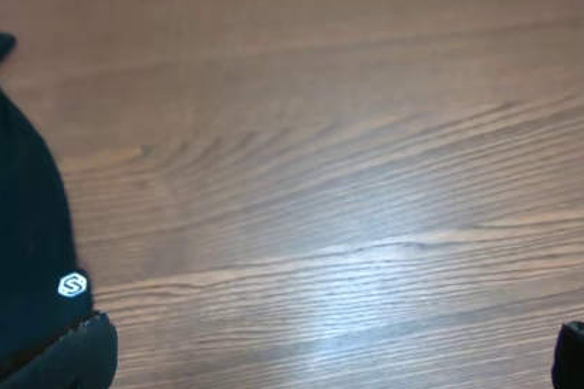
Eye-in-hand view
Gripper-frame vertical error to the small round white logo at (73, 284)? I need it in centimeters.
Down by 16.6 centimeters
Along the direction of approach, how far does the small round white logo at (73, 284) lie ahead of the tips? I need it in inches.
8.5 inches
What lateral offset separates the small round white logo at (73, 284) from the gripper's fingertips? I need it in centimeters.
Left by 20.9 centimeters
